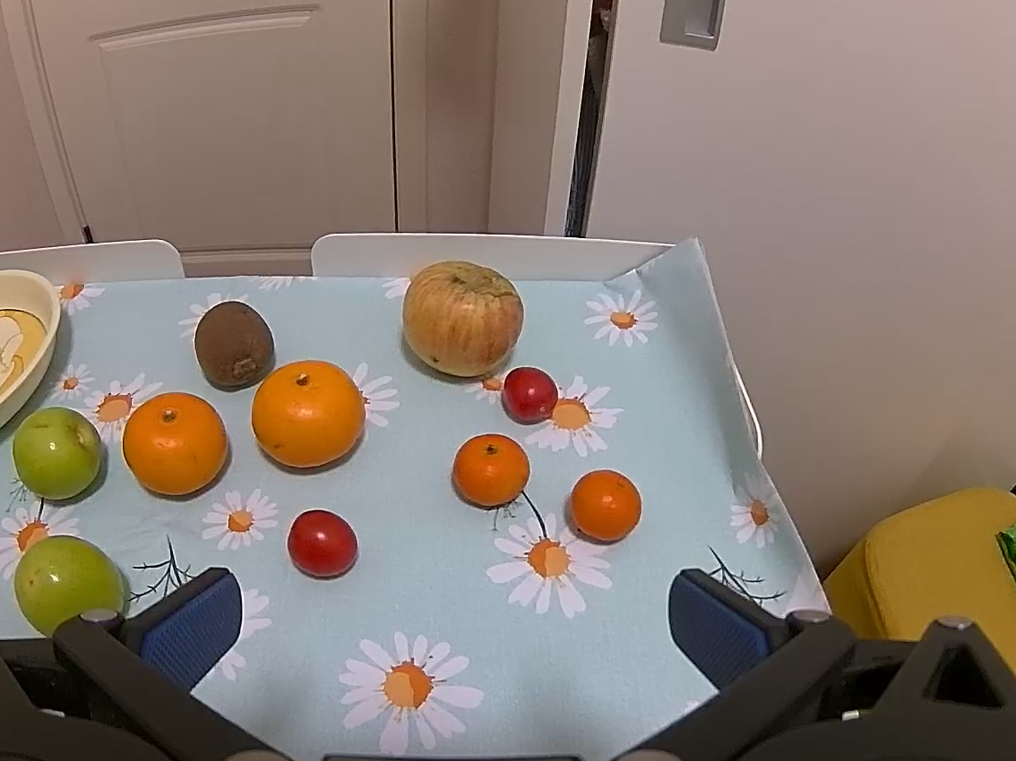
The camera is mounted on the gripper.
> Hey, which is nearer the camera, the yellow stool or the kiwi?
the kiwi
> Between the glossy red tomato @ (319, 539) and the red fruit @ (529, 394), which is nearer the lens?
the glossy red tomato
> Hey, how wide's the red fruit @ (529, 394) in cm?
roughly 3.2 cm
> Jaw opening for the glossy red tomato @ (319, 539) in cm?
roughly 3.3 cm
